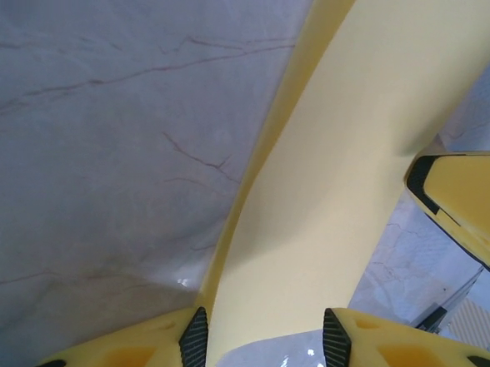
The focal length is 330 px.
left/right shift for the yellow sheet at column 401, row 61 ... Right 4.2 centimeters.
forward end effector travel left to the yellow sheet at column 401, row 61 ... 4.1 centimeters.
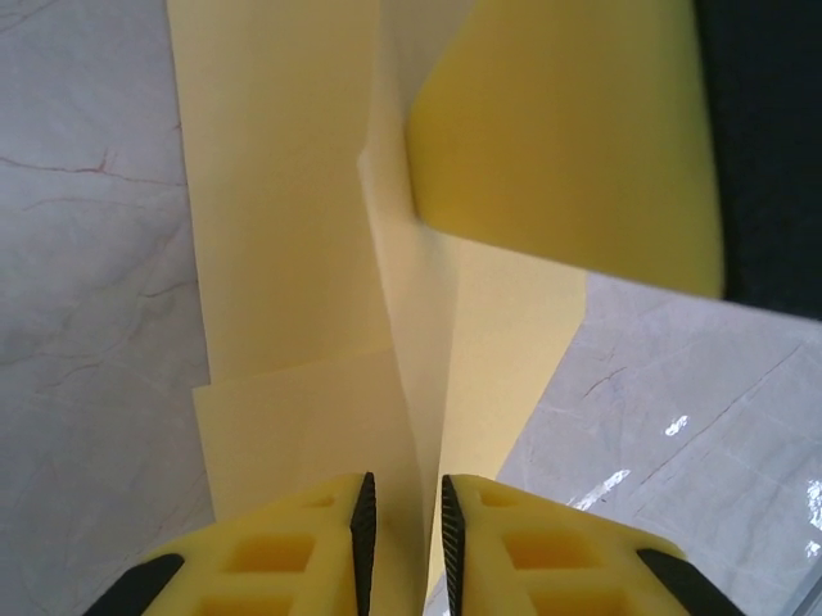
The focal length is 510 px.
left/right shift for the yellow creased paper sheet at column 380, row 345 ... Left 0.6 centimeters.
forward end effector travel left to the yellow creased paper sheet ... 2.7 centimeters.
